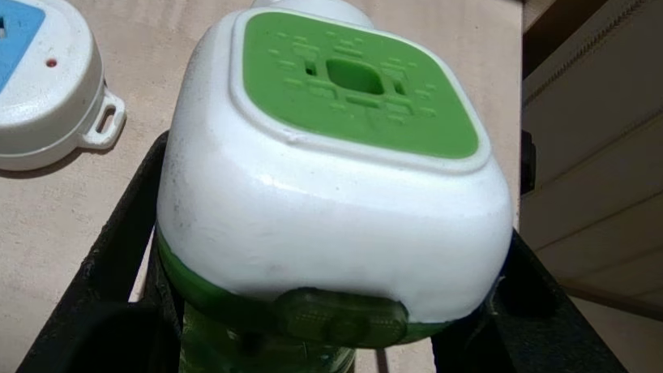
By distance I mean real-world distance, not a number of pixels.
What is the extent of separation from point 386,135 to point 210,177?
26 mm

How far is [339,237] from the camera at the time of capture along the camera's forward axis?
7.0cm

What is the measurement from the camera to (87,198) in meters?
0.174

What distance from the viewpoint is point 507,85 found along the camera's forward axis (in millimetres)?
249

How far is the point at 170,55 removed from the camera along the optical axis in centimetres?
21.5

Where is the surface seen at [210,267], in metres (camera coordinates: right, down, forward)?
(-0.017, 0.011, 0.071)

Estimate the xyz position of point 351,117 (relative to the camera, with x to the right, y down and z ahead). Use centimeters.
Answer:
(0.3, -1.0, 7.7)

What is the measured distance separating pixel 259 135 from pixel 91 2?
0.194 metres

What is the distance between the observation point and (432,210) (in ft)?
0.241

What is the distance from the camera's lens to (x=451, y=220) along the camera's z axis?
7.4 cm

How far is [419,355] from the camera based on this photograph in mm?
187

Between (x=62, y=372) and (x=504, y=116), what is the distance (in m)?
0.212

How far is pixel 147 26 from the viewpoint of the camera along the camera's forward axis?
22.0cm

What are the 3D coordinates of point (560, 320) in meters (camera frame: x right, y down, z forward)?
(0.035, 0.021, 0.087)

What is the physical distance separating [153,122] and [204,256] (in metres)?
0.138

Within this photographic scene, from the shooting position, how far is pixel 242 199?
6.8cm
